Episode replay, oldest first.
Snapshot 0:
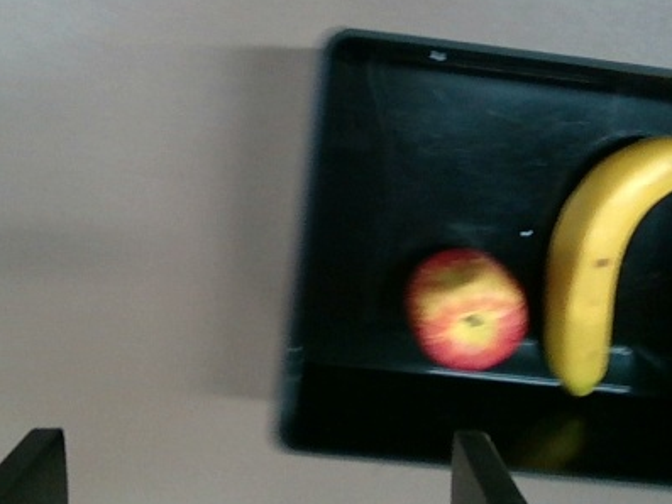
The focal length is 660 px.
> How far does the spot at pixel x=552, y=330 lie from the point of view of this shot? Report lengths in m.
About 0.453 m
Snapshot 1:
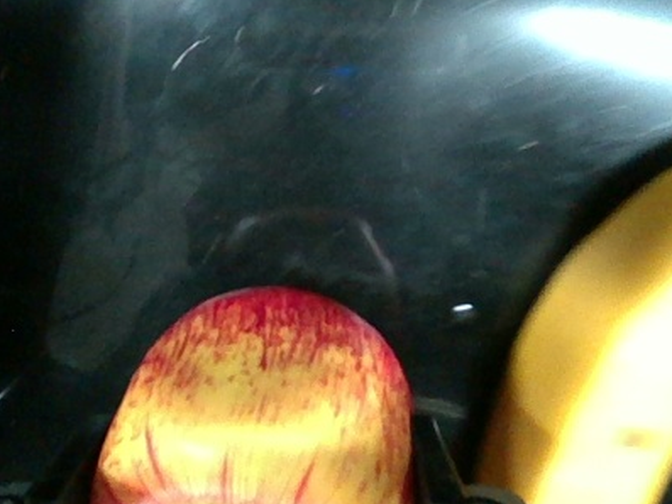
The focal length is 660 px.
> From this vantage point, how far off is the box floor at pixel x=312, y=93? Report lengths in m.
About 0.170 m
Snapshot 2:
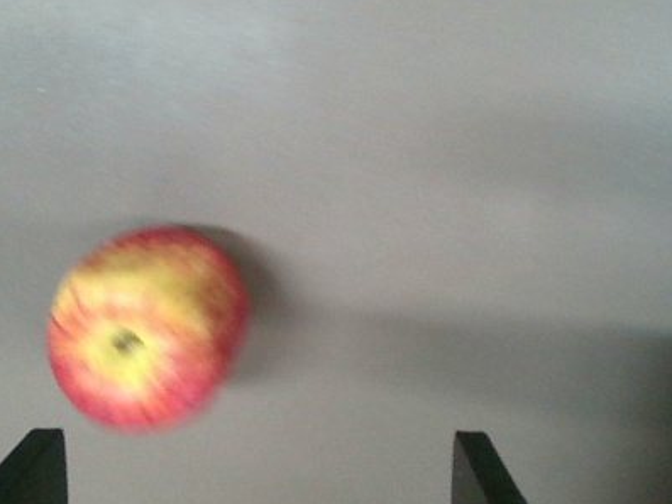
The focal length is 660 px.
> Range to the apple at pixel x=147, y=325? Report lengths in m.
About 0.225 m
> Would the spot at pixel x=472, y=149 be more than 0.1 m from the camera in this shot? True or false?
True
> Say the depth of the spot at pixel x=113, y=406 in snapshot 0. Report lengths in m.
About 0.489 m
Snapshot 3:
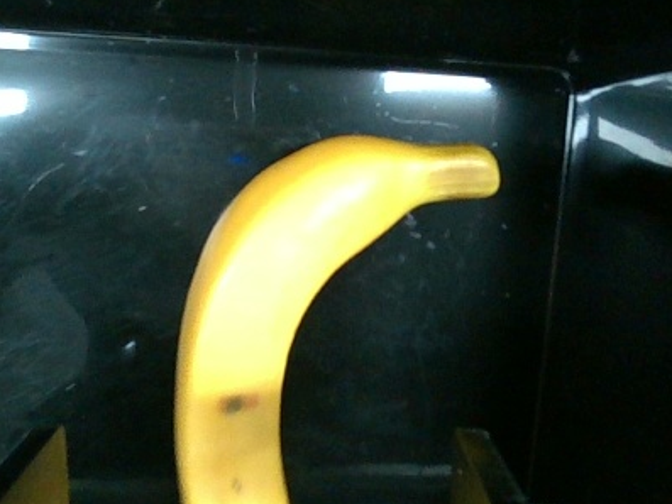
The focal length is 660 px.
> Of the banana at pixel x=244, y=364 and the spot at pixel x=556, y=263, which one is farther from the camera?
The spot at pixel x=556, y=263
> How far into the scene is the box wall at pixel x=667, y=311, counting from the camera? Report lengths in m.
About 0.190 m
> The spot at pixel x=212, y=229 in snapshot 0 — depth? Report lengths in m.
About 0.452 m
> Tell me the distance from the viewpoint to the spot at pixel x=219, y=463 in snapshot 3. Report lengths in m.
About 0.194 m
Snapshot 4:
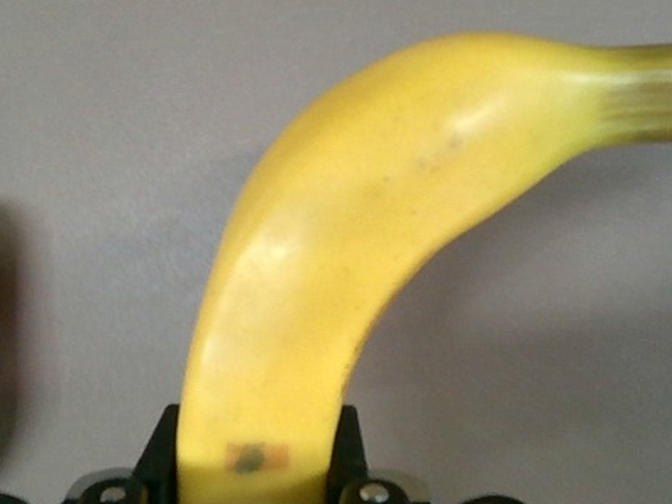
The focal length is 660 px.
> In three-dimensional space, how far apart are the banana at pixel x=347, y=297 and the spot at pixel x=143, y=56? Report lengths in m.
About 0.151 m
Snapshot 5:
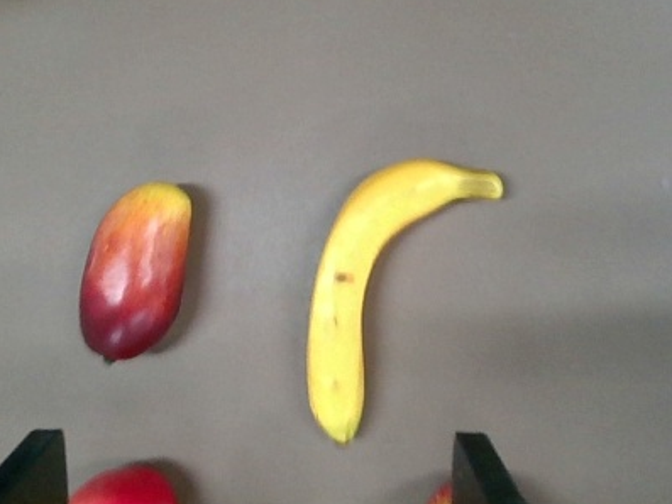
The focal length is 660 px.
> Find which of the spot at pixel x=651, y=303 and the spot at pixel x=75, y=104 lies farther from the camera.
The spot at pixel x=75, y=104
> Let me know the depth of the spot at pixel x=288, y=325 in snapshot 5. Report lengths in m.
About 0.442 m
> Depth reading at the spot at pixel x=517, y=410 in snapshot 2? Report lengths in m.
About 0.283 m
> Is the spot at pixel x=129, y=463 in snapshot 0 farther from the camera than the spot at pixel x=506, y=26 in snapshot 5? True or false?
True
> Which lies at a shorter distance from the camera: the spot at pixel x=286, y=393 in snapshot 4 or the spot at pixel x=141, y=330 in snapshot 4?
The spot at pixel x=286, y=393 in snapshot 4
